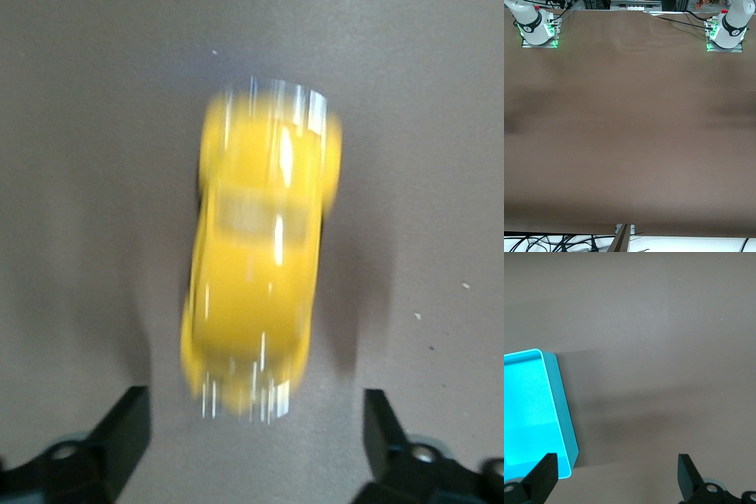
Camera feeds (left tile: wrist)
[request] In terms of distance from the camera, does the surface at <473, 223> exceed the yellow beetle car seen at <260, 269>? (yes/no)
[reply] Yes.
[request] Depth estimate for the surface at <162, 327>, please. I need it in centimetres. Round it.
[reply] 16
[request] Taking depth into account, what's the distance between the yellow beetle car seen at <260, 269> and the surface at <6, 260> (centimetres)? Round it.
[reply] 10
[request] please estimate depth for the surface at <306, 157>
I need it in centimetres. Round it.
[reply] 12
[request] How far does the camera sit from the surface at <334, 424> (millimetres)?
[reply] 167
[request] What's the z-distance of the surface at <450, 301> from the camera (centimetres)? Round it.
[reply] 16
